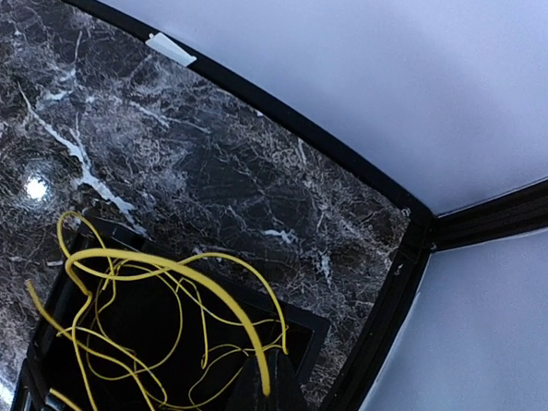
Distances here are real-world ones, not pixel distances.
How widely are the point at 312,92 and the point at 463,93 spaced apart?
0.469 ft

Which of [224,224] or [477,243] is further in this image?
[477,243]

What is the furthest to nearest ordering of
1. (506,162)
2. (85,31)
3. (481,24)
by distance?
(85,31) → (506,162) → (481,24)

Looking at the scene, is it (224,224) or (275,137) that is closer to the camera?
(224,224)

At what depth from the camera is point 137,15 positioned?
0.297 m

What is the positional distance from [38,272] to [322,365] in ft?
0.835

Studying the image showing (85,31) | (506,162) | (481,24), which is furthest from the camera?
(85,31)

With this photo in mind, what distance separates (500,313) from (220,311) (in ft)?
0.785

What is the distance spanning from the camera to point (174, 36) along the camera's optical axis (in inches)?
12.09

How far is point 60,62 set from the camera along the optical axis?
0.828 feet

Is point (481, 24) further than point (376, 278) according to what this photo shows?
No

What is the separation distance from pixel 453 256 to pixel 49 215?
1.347ft

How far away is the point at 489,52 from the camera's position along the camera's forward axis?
162 millimetres

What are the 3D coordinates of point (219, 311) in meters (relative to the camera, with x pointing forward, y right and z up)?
(0.234, -0.042, -0.082)

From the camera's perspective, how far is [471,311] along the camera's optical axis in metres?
0.249

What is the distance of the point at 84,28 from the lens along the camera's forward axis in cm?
26.9

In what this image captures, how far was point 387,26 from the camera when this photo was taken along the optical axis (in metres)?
0.192

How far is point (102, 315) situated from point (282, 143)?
0.215 metres

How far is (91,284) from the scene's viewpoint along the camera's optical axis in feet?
0.655

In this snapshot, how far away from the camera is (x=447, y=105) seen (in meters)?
0.220

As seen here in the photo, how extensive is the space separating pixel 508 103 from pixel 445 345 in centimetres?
22.2

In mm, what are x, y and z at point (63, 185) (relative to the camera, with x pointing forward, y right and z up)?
(229, -180, 18)

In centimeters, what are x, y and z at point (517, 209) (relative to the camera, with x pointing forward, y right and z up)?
(23.4, 22.6, -0.3)
